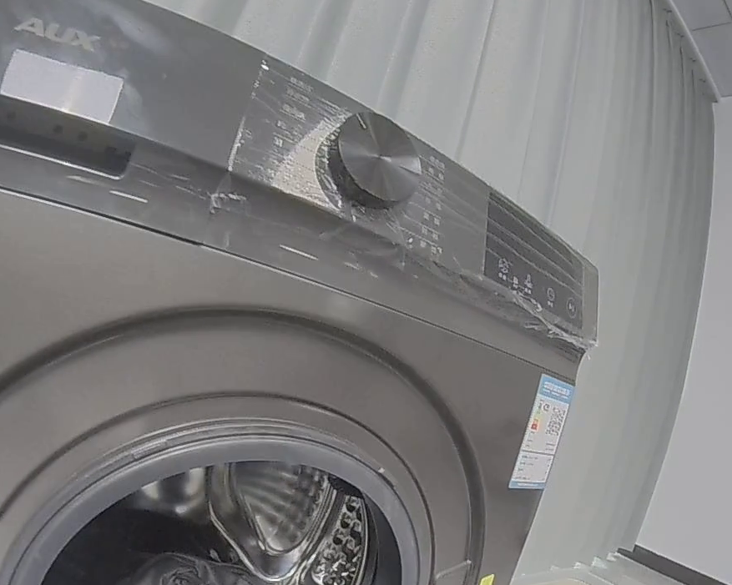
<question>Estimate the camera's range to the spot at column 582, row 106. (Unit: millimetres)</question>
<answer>1362</answer>
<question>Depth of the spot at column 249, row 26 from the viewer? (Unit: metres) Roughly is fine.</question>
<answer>0.77</answer>
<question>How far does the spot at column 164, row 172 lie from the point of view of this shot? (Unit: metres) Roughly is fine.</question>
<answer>0.21</answer>
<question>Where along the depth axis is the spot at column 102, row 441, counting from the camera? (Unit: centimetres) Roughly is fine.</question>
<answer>20</answer>
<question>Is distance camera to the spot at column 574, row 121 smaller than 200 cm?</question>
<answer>Yes.</answer>
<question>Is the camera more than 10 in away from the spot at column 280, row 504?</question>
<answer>Yes.</answer>
